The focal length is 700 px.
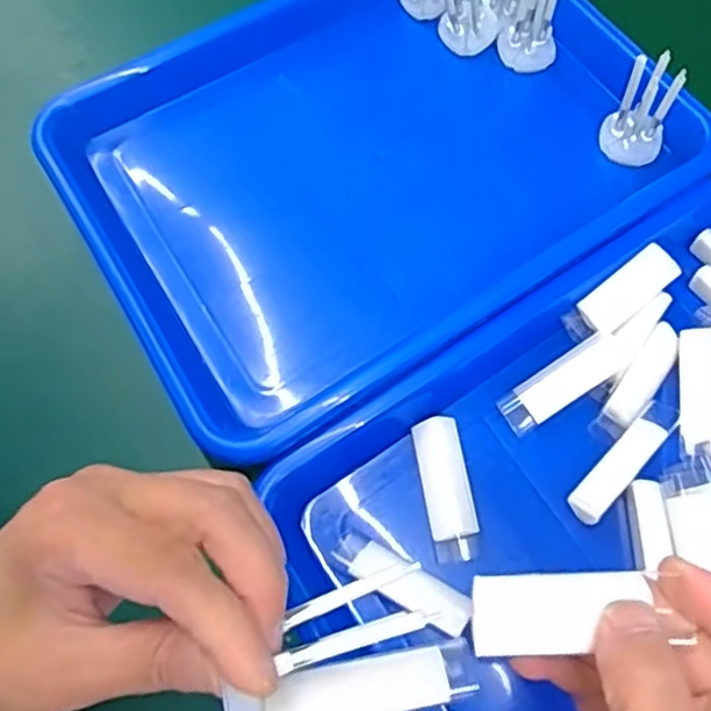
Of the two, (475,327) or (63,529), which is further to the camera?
(475,327)

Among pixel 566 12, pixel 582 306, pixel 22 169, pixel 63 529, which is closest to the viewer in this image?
pixel 63 529

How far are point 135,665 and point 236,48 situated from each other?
0.353m

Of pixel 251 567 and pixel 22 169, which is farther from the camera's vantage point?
pixel 22 169

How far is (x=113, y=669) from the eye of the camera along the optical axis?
0.222 meters

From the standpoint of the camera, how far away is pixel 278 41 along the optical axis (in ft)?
1.446

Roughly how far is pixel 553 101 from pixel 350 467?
0.865 ft

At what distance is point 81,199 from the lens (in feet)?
1.433

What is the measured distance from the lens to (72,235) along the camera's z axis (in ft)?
3.985

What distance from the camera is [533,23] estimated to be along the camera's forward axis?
40.8 centimetres

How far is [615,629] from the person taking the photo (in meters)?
0.206

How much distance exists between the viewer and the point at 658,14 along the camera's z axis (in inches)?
77.50

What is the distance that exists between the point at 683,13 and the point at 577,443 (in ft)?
7.229

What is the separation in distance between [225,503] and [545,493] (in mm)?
177

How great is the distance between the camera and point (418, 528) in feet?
1.112

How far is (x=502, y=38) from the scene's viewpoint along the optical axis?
1.383ft

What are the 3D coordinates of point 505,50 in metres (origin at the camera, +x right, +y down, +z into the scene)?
(0.096, -0.195, 0.422)

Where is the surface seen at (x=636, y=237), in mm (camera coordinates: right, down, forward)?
(151, -64, 361)

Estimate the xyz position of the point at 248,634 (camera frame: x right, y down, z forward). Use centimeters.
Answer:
(-2.8, 7.6, 20.6)

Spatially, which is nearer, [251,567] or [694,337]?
[251,567]

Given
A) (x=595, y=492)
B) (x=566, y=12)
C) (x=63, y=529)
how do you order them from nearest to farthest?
1. (x=63, y=529)
2. (x=595, y=492)
3. (x=566, y=12)

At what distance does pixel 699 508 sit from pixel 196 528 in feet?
0.733

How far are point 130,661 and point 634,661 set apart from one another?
0.473ft
